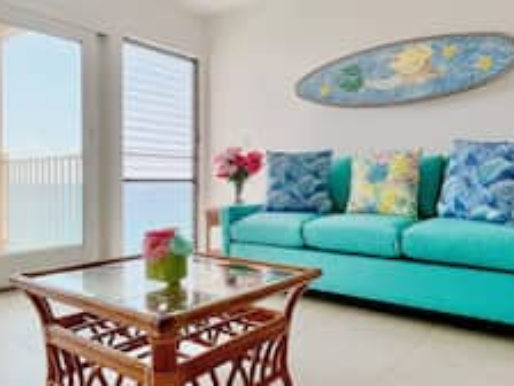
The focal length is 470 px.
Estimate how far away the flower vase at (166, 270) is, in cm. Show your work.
Edges: (144, 268), (187, 268)
Real size: about 13.9 cm
Size in pixels = 187 - 144 = 43 px
Depth = focal length * real size / size in pixels = 470 * 13.9 / 43 = 151.9 cm
